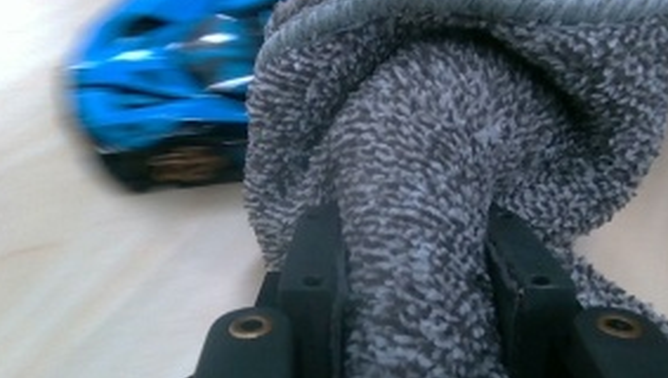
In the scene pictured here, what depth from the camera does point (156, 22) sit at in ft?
0.536

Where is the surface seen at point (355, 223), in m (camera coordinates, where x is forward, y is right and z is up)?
(0.076, 0.003, -0.005)

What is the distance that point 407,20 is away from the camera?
8.8 centimetres

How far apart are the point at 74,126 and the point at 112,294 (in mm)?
59

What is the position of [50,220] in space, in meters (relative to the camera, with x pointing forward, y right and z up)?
(0.146, -0.079, -0.009)

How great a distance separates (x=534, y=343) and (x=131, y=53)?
14.1 cm

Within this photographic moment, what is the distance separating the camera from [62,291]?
0.136 m

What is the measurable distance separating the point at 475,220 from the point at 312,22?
0.148 feet

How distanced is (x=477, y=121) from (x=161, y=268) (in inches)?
3.91

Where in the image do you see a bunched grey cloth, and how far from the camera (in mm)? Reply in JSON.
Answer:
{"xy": [470, 81], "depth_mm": 85}

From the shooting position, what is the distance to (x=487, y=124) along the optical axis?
0.084m

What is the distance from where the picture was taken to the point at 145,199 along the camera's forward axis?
155 millimetres

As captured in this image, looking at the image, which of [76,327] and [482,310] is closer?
[482,310]

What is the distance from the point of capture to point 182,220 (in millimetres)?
153

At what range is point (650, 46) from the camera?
0.265 ft

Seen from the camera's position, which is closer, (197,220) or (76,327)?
(76,327)

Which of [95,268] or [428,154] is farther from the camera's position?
[95,268]

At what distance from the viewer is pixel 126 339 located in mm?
132
